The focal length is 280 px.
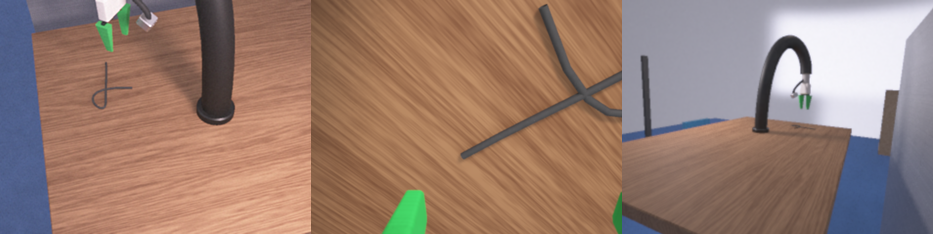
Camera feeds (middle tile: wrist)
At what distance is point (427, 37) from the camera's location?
182 mm

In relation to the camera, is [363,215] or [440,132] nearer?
[440,132]

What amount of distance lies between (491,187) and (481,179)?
1.2 cm

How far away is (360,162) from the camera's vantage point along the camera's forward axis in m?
0.24

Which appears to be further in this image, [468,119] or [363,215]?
[363,215]

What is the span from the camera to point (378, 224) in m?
0.27

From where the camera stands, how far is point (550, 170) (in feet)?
0.75

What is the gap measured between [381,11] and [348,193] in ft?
0.54

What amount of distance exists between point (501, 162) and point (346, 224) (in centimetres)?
16.7

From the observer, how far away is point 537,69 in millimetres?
188

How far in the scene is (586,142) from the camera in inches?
8.41

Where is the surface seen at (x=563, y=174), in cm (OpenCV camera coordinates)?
(8.0, 4.7, 23.0)

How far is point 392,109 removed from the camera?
0.691 feet

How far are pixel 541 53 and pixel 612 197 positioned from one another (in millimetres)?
145

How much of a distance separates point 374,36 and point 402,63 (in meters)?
0.02

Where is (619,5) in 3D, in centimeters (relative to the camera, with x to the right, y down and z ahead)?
(9.1, -6.6, 16.6)

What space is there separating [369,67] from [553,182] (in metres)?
0.17

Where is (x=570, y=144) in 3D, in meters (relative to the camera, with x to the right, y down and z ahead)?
(0.080, 0.021, 0.215)

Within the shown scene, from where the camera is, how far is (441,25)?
17.8cm

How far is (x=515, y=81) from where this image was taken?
0.19 meters
